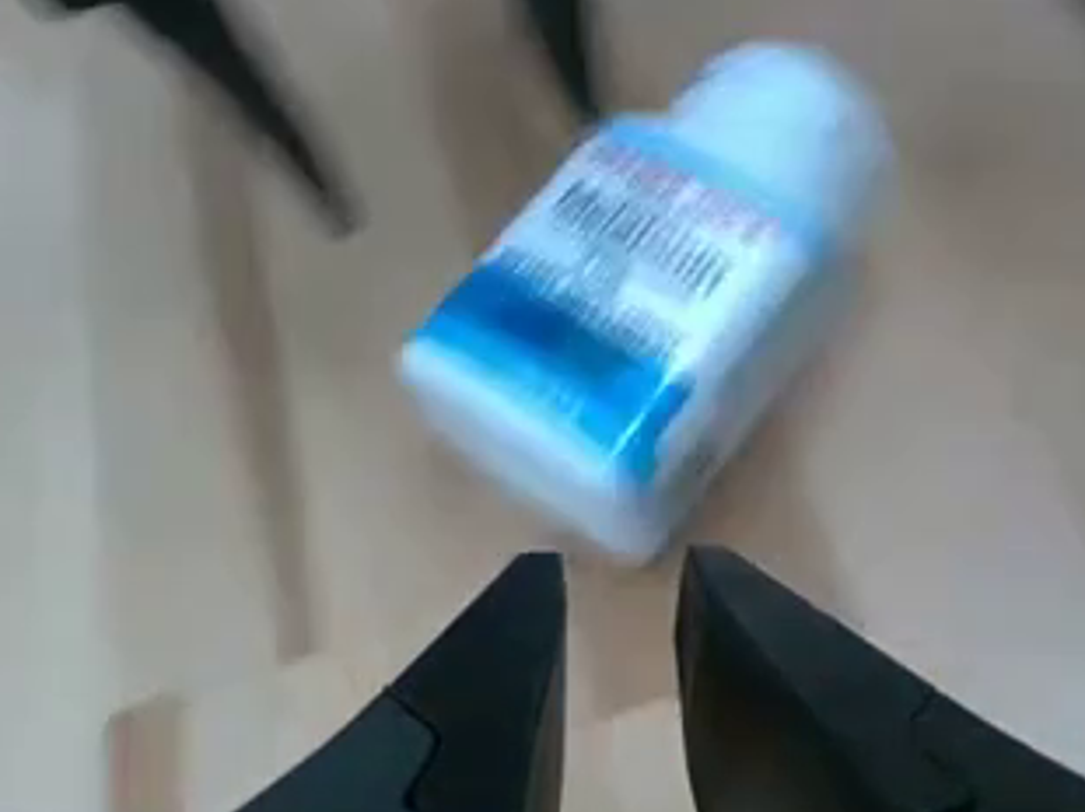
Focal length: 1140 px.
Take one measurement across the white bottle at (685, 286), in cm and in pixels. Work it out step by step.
Real size ≈ 5.3 cm
Endpoints: (547, 182), (795, 370)
Apparent size = √((795 - 547)² + (370 - 182)²) = 311 px
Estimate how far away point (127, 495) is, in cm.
23.1
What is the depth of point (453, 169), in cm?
25.3
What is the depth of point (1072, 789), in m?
0.062
